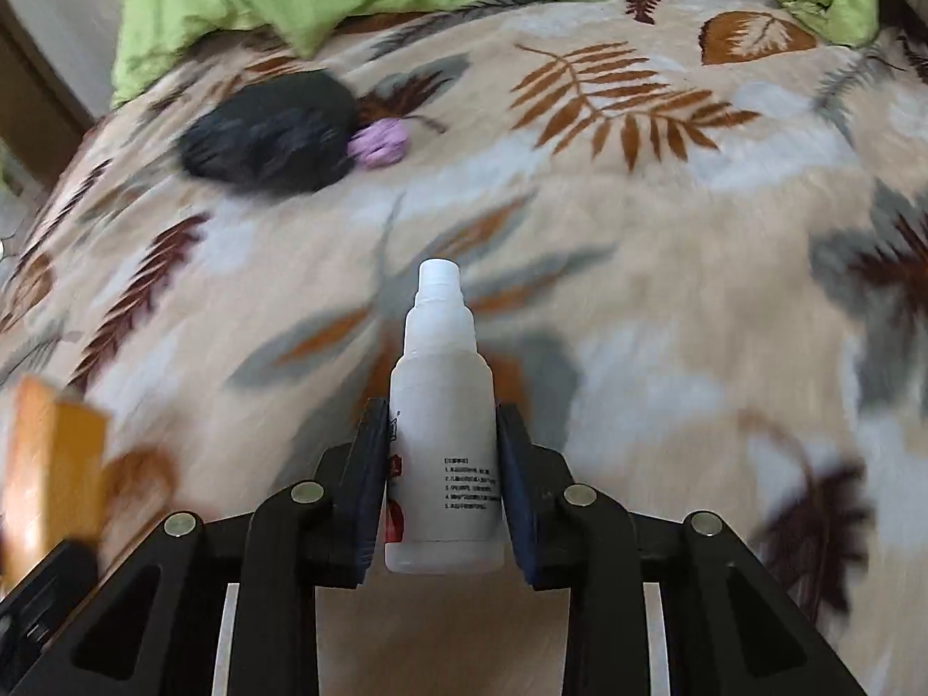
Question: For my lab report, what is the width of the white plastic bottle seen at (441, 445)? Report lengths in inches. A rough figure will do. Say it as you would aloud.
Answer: one inch

